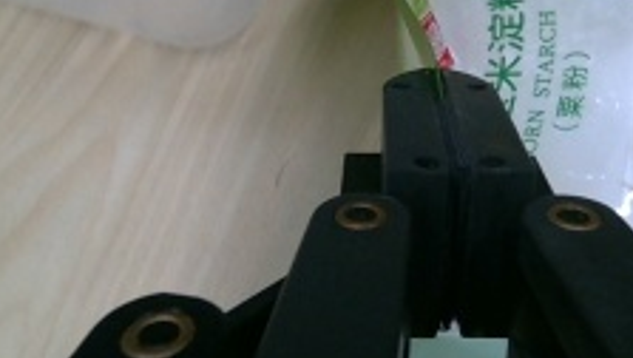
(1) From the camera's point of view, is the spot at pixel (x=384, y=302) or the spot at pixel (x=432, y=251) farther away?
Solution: the spot at pixel (x=432, y=251)
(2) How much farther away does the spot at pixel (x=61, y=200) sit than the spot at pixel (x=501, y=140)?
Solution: 119 mm
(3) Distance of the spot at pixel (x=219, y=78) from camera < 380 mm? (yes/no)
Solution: yes
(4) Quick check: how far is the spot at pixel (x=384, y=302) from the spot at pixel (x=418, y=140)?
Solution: 36 mm
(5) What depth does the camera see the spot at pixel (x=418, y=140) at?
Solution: 93 mm
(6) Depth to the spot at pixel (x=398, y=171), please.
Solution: 86 mm
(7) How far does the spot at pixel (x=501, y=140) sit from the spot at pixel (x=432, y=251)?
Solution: 19 mm
